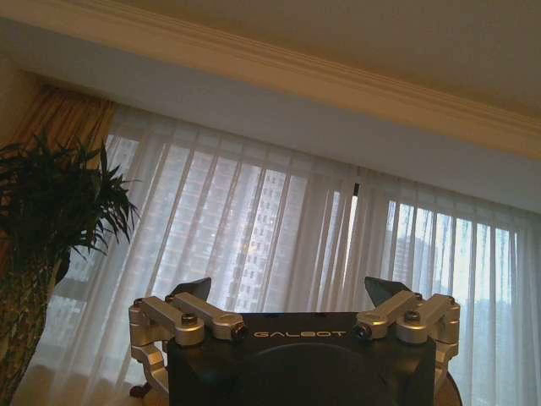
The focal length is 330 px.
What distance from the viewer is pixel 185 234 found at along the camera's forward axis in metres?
2.370

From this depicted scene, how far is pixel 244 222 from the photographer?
2452mm

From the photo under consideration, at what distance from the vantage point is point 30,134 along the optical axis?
7.111 ft

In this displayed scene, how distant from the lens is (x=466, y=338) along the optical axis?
2.368 metres

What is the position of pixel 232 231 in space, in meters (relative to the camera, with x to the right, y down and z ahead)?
(-0.283, 0.189, 2.424)

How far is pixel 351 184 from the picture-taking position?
266.2cm

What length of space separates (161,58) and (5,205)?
40.22 inches

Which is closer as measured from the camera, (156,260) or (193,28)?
(193,28)

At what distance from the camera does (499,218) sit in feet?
8.952

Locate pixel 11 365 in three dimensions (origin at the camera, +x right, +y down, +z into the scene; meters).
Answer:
(-1.115, 0.689, 1.411)

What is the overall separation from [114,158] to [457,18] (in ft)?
7.375

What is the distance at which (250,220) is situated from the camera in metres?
2.462

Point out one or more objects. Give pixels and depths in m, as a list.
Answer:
- potted plant (46,220): 1.502 m

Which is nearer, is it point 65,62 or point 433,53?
point 433,53

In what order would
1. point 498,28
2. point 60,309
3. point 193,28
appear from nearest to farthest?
point 498,28 < point 193,28 < point 60,309

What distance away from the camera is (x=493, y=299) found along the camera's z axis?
252.9 cm

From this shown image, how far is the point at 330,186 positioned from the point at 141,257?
1.498 m

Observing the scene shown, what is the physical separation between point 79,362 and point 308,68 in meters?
2.264
